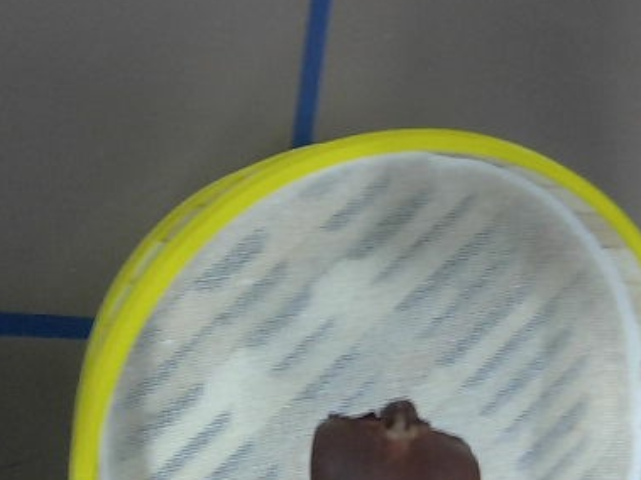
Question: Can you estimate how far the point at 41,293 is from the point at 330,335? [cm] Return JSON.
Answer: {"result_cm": 13}

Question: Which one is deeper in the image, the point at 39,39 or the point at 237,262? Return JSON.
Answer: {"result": "point at 39,39"}

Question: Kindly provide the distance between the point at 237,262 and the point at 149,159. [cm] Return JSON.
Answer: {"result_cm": 10}

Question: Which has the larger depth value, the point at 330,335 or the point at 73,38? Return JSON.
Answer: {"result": "point at 73,38"}

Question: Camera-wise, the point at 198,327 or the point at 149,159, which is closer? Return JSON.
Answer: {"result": "point at 198,327"}

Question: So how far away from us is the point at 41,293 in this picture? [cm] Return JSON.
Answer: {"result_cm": 33}

